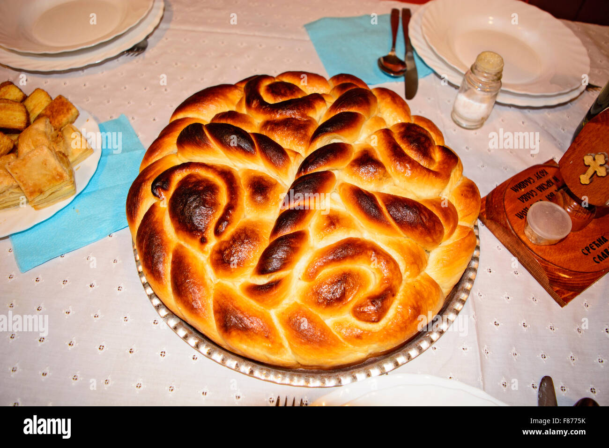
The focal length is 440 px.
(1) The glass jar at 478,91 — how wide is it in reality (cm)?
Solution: ~4.6 centimeters
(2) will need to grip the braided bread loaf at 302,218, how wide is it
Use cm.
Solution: ~29.7 centimeters
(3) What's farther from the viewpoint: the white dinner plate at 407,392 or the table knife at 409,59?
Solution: The table knife
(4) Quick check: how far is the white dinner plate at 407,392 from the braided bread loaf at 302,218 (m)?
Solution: ~0.168 meters
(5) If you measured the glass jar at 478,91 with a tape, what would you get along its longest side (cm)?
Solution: ~9.7 centimeters
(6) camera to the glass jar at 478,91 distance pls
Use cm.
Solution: ~53.1 centimeters
